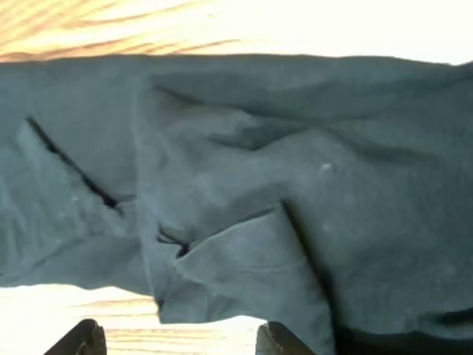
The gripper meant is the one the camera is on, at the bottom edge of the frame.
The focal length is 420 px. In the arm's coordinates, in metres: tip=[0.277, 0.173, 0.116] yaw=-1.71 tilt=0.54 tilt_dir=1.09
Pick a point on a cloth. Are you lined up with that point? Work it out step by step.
Cloth: at (300, 191)
Going straight down, the gripper lands at: (296, 218)
Offset right in the image ≈ 0.000 m
Offset up in the image ≈ 0.012 m
Image right, in the arm's axes = (cos(yaw), sin(yaw)) = (cos(-1.71), sin(-1.71)) = (-0.139, -0.990)
Image up, in the arm's axes = (-sin(yaw), cos(yaw)) = (0.990, -0.139)
Move = offset right × image right + offset up × image up = 0.000 × (-0.139, -0.990) + 0.012 × (0.990, -0.139) = (0.012, -0.002) m
New position = tip + move = (0.277, 0.173) + (0.012, -0.002) = (0.289, 0.171) m
Length of the move = √(0.012² + (-0.002)²) = 0.012 m
Lined up (within 0.02 m)? 0.012 < 0.02, so yes
